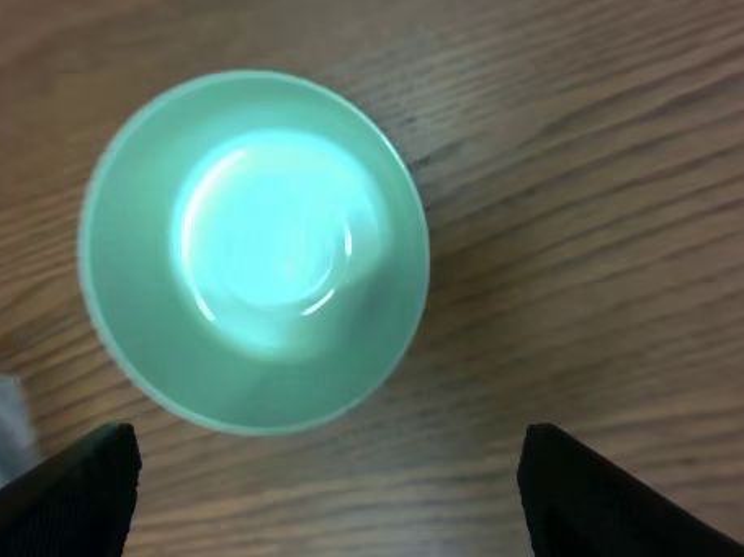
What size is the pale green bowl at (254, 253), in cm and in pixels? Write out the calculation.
Actual size ≈ 12.1 cm
Opposite edges: (254, 72), (254, 433)
Apparent size = 433 - 72 = 361 px
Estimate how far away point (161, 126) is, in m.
0.187
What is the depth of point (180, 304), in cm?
21.7
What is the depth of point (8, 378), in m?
0.249
